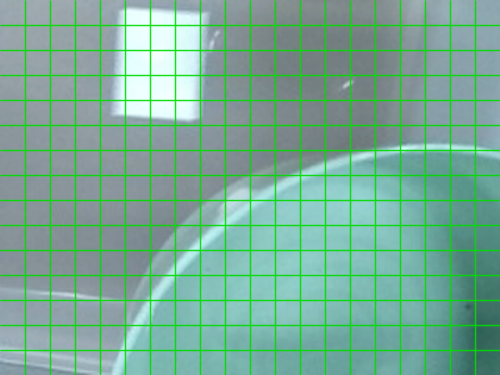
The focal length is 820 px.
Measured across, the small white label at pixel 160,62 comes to 1.5 inches.
